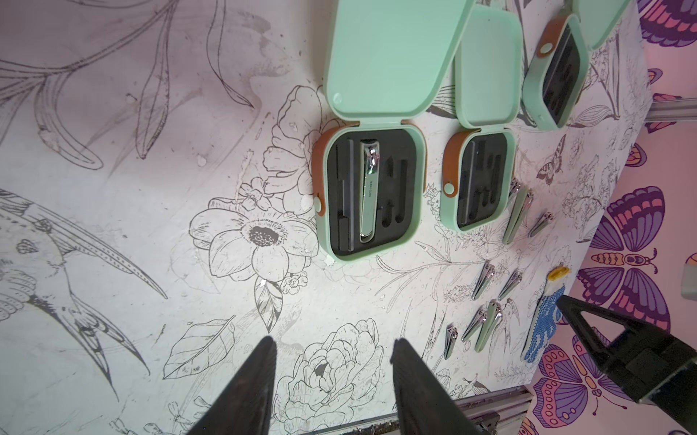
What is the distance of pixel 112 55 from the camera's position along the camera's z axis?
0.121 metres

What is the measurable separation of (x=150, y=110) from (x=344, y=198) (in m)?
0.136

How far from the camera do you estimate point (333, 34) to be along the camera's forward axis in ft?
0.464

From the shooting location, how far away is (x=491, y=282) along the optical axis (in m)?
0.402

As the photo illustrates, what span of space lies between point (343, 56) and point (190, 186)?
0.411 ft

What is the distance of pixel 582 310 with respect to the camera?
1.044ft

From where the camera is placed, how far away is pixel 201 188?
0.157 metres

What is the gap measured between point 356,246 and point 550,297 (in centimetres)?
53.9

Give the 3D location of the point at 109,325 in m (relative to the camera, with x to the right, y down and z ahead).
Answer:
(-0.152, 0.064, 0.149)

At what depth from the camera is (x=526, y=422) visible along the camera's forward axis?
2.212 feet

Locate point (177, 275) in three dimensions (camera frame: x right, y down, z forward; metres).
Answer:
(-0.117, 0.037, 0.163)

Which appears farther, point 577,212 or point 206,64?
point 577,212

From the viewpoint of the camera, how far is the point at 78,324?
5.52 inches

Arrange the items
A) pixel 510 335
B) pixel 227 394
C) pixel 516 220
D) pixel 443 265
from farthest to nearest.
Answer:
1. pixel 510 335
2. pixel 516 220
3. pixel 443 265
4. pixel 227 394

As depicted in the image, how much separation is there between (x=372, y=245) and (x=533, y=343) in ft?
1.759

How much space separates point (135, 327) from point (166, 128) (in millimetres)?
124

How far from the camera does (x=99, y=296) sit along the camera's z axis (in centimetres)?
14.2

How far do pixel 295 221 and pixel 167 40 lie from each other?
0.431ft

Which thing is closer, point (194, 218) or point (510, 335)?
point (194, 218)

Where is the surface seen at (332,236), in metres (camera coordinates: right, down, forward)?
(-0.015, 0.015, 0.207)

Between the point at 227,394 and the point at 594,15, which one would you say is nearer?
the point at 227,394

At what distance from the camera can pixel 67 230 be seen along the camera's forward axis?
0.419 feet

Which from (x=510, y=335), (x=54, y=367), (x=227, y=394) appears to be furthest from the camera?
(x=510, y=335)
